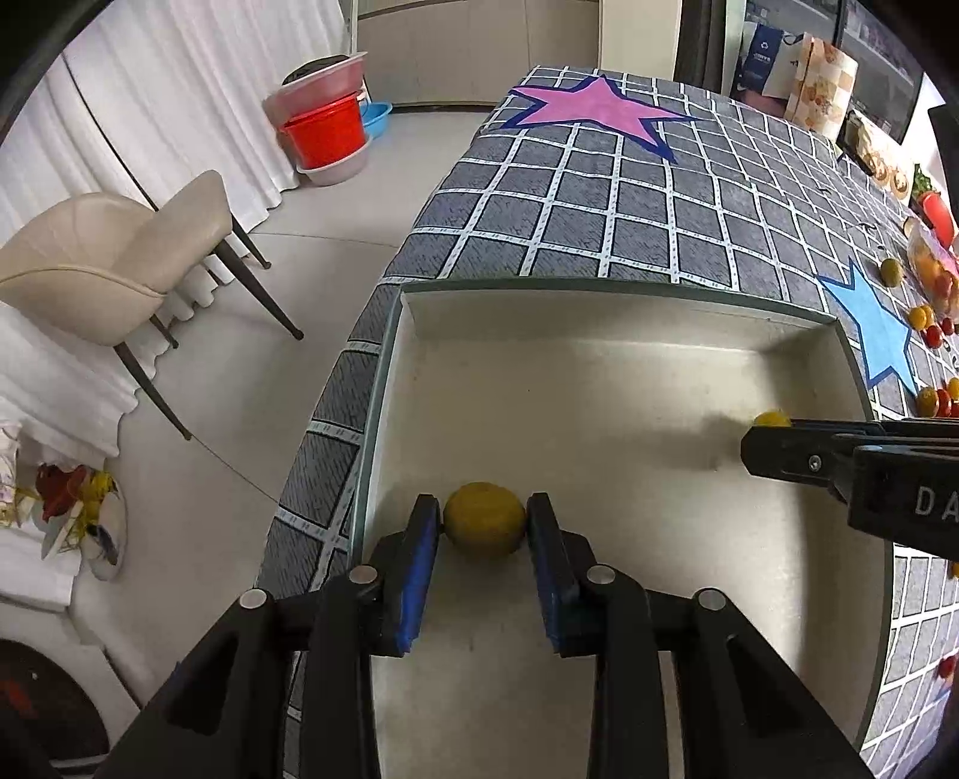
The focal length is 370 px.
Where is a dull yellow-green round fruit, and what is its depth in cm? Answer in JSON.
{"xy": [484, 520], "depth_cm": 10.7}
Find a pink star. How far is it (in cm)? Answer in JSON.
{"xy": [594, 108], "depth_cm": 26.7}
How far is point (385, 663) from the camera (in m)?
0.109
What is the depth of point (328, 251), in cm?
102.0
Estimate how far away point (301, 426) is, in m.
0.785
